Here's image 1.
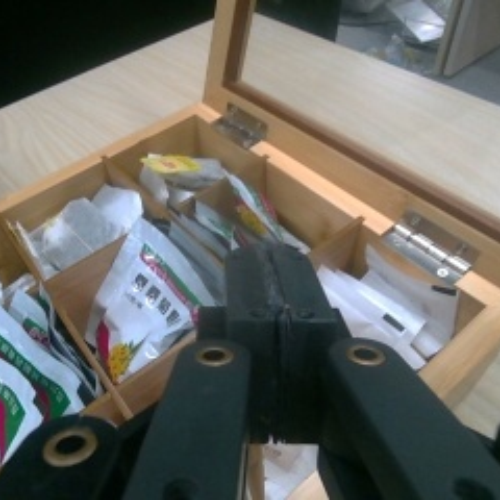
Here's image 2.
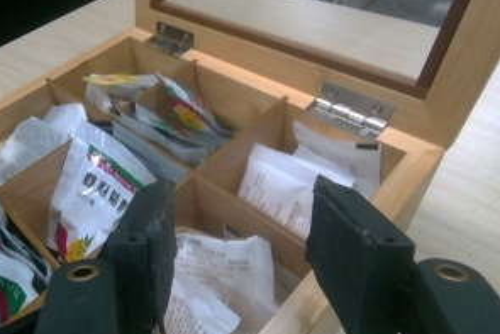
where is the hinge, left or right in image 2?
left

